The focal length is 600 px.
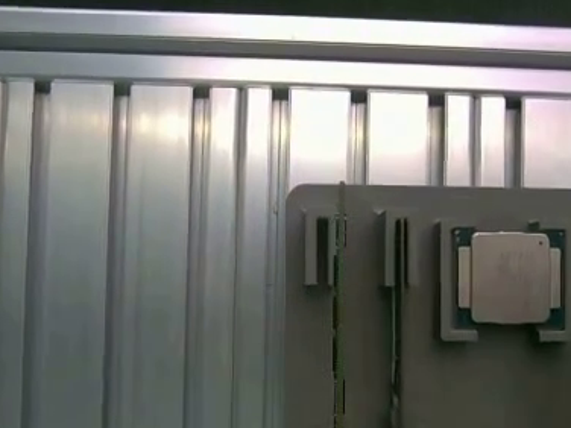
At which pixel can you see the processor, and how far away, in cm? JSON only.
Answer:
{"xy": [512, 276], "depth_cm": 27.6}

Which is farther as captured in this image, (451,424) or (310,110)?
(310,110)

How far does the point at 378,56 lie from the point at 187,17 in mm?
100

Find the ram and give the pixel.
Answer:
(342, 334)

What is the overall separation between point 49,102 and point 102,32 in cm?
4.4

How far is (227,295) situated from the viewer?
297 mm

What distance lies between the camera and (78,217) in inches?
11.86

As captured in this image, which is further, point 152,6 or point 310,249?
point 152,6

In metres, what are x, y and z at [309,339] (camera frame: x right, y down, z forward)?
(0.012, 0.061, 0.287)

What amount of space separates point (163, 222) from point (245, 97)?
7.5 centimetres

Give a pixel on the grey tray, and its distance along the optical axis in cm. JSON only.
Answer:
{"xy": [492, 412], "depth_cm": 28.1}

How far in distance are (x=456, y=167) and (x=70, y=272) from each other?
0.200m

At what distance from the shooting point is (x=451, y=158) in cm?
30.5

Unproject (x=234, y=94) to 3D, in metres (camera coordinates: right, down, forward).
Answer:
(-0.025, -0.060, 0.310)

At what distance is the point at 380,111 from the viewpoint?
0.308 metres

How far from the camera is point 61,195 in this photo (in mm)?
303

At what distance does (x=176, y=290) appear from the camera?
0.297m

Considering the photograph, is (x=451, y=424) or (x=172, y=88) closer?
(x=451, y=424)

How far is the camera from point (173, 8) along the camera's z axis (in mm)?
1195

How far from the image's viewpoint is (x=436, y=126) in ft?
1.021
